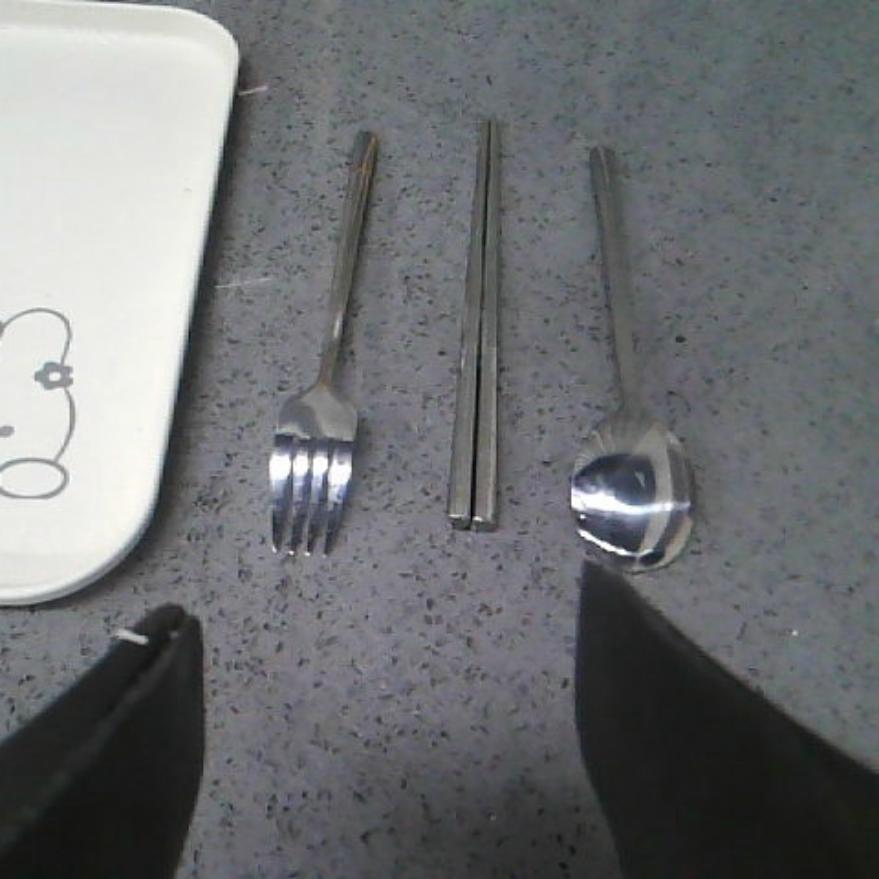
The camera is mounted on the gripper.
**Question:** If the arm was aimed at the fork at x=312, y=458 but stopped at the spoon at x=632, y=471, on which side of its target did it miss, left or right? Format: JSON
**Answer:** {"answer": "right"}

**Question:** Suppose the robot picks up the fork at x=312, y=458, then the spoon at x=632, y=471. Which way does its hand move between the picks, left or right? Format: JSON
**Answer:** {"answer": "right"}

